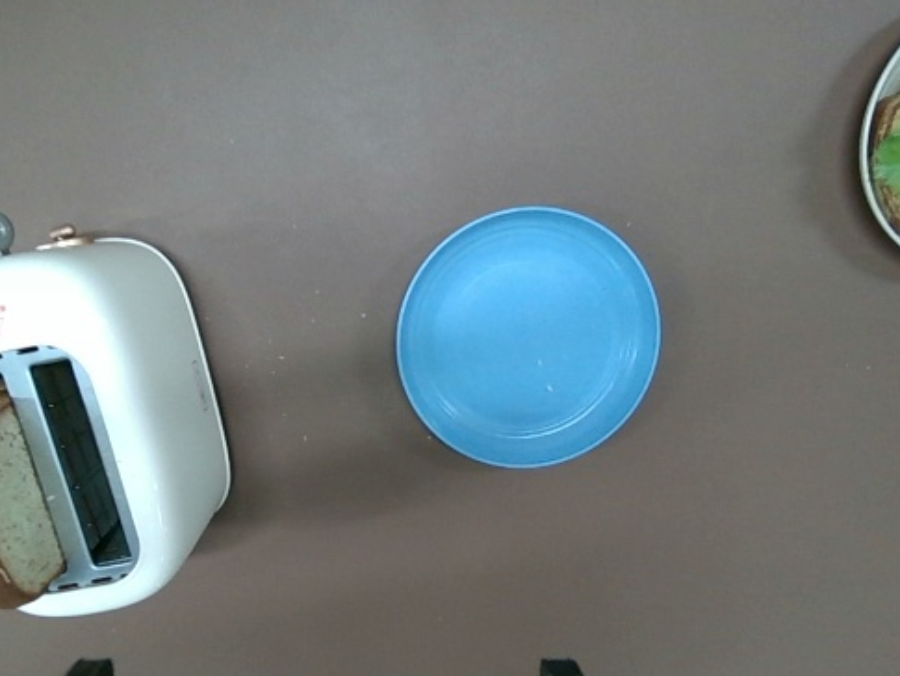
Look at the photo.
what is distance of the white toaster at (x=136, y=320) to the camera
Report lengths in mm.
434 millimeters
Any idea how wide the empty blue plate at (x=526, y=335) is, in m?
0.199 meters
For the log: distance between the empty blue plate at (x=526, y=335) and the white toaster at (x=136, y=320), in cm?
28.6 centimeters
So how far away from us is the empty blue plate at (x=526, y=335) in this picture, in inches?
21.8 inches
